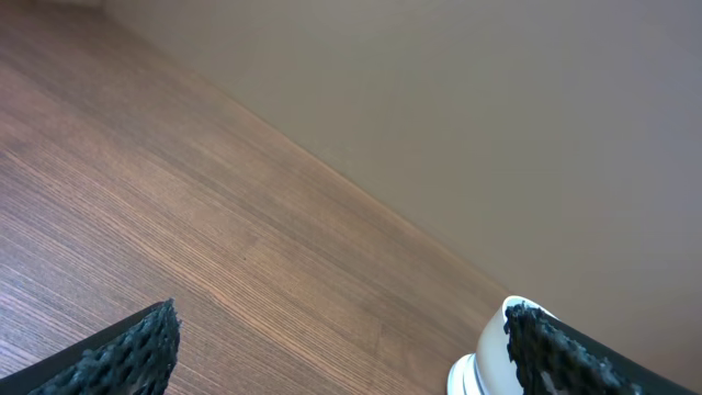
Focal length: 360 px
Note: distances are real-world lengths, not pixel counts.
Pixel (33,60) and pixel (464,69) sit about 539 millimeters from each other.
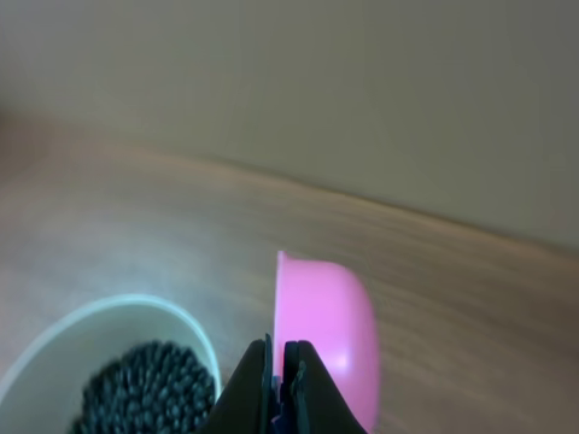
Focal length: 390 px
Pixel (138,145) and pixel (346,166) sit about 347 millimeters from each other.
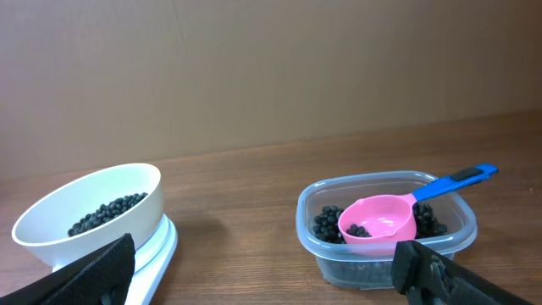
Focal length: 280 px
Pixel (212,258) and pixel (225,165) sit about 261 millimeters from each other.
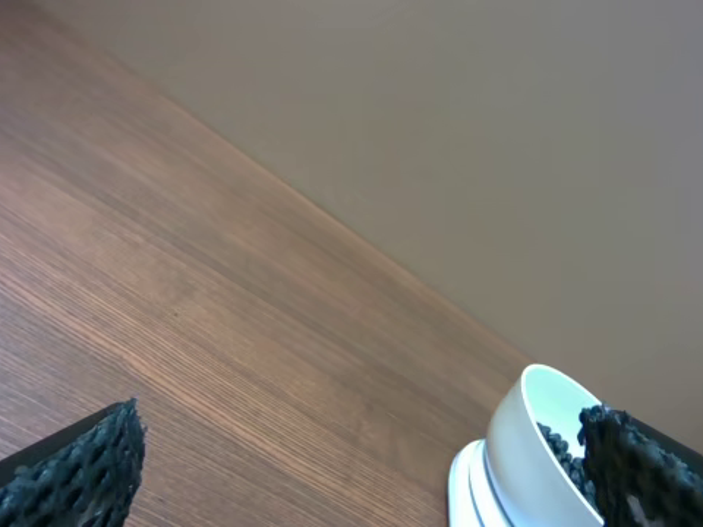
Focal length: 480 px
Pixel (413,85) and pixel (426,243) sit about 197 millimeters from each other.
